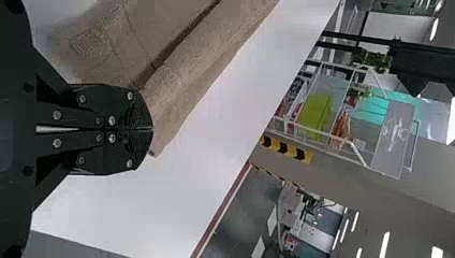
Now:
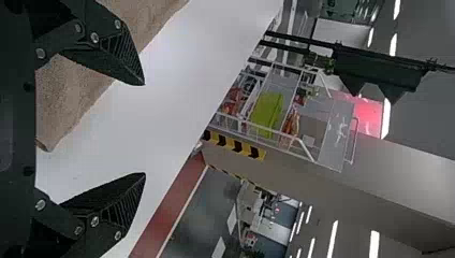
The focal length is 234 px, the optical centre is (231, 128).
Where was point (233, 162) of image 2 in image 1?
[279, 164]
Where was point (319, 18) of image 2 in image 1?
[371, 12]
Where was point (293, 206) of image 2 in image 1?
[337, 213]
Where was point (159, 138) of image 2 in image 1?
[230, 138]
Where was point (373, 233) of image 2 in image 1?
[435, 250]
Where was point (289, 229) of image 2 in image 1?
[331, 236]
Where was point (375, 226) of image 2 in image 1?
[436, 242]
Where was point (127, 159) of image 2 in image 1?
[206, 157]
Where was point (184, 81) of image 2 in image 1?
[252, 86]
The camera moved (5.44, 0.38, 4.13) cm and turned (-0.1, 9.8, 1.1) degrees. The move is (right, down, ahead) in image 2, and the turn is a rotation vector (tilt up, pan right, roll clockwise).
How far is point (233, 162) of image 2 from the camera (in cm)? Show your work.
Match in image 1: (279, 164)
Lens distortion: small
Corrected for the turn = (279, 164) rotated by (0.1, -9.8, -1.1) degrees = (239, 162)
Disparity in x = 239 − 233 = 6 px, too small to triangulate
Estimated depth ≈ 281.0 cm
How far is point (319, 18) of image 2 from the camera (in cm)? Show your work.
Match in image 1: (371, 12)
Lens distortion: small
Corrected for the turn = (371, 12) rotated by (0.1, -9.8, -1.1) degrees = (319, 19)
Disparity in y = 19 − 18 = 1 px, too small to triangulate
Estimated depth ≈ 1102.9 cm
